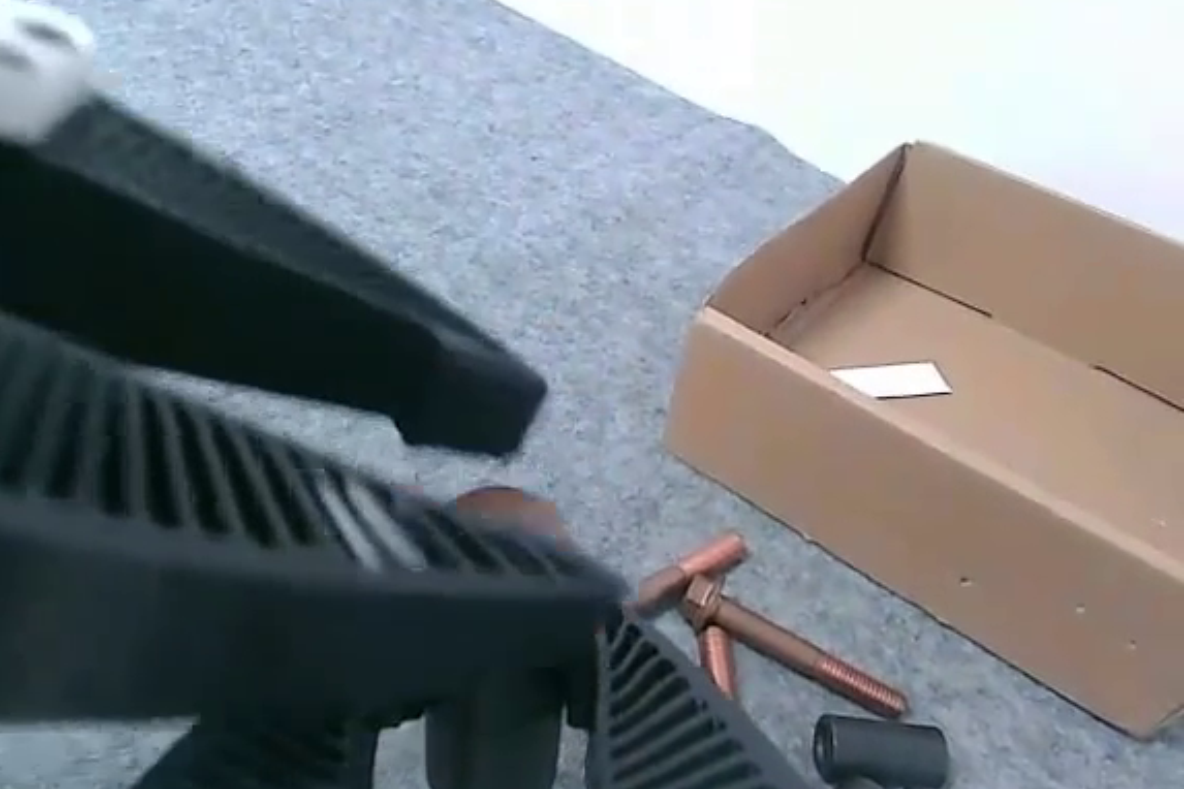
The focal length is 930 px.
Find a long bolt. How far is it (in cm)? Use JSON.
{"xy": [709, 606], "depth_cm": 30.4}
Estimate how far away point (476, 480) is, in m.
0.351
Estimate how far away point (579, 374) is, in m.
0.397
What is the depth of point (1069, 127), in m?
0.448
